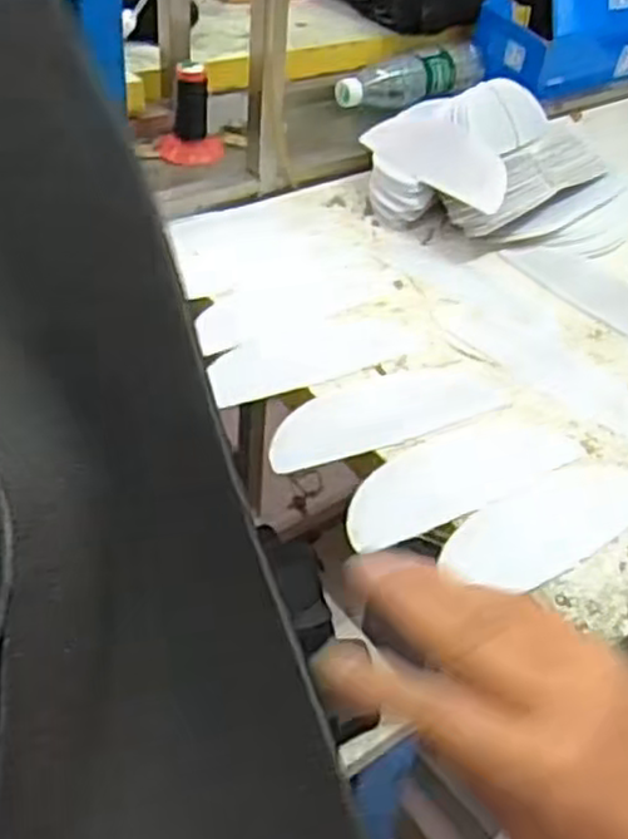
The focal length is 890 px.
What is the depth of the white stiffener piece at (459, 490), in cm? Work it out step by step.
Edges: (349, 542), (574, 443)
Real size ≈ 17.3 cm
Size in pixels = √((574 − 349)² + (542 − 443)²) = 246 px
Distance = focal length × real size / size in pixels = 890 × 17.3 / 246 = 62.6 cm
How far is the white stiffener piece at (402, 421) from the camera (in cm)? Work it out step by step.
Edges: (268, 454), (501, 388)
Real size ≈ 18.2 cm
Size in pixels = √((501 − 268)² + (454 − 388)²) = 242 px
Distance = focal length × real size / size in pixels = 890 × 18.2 / 242 = 66.9 cm
